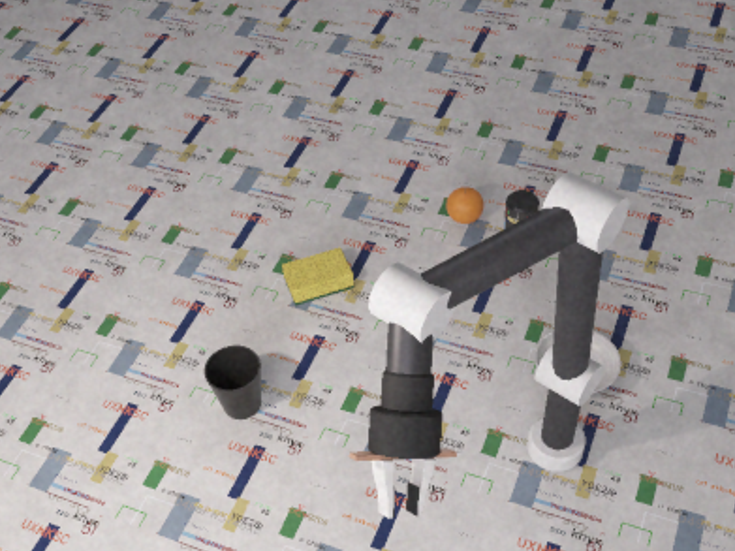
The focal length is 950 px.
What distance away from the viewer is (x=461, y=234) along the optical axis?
66.37 inches

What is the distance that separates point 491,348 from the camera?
1.51m

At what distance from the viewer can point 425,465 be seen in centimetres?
96.6

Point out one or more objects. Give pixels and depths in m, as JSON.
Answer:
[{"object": "sponge", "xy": [318, 275], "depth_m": 1.590}, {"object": "cup", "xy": [234, 375], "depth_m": 1.461}]

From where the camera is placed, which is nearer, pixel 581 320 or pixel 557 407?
pixel 581 320

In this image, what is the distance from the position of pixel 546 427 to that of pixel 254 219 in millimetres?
697

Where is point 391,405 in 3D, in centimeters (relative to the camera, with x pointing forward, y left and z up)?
(94.9, -2.5, -13.1)

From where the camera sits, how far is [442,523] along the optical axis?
131.2 cm

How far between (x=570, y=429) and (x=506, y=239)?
0.45 m

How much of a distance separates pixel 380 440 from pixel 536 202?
70.7 cm

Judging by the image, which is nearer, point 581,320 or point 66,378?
point 581,320

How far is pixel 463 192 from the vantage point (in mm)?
1668

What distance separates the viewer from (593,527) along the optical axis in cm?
129.6

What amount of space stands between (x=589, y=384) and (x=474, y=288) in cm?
33.8

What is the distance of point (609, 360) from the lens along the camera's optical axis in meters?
1.46

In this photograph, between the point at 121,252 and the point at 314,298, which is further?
the point at 121,252

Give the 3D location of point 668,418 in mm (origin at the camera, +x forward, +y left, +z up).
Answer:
(1408, -447, -213)

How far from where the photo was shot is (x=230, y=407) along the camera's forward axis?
55.62 inches
